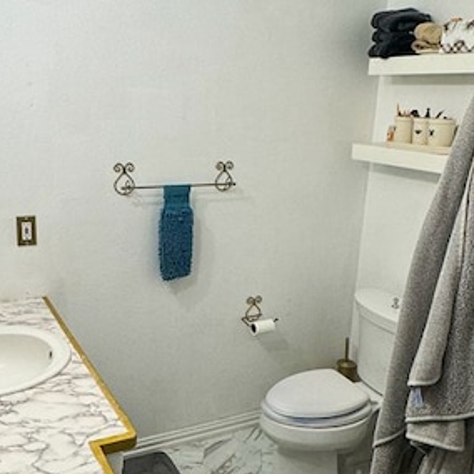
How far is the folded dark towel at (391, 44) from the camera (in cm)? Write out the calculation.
Edges: (369, 47), (412, 45)
Real size ≈ 17.3 cm
Apparent size = sqrt((412 - 369)^2 + (47 - 45)^2) = 43 px
Focal length ≈ 560 px
Depth = focal length * real size / apparent size = 560 * 17.3 / 43 = 225.3 cm
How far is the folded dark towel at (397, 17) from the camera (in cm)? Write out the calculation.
Edges: (370, 23), (431, 17)
Real size ≈ 24.7 cm
Apparent size = sqrt((431 - 370)^2 + (23 - 17)^2) = 61 px
Depth = focal length * real size / apparent size = 560 * 24.7 / 61 = 226.8 cm
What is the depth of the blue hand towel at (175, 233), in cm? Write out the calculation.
Edges: (175, 185), (175, 281)
Real size ≈ 39.7 cm
Apparent size = 281 - 185 = 96 px
Depth = focal length * real size / apparent size = 560 * 39.7 / 96 = 231.6 cm
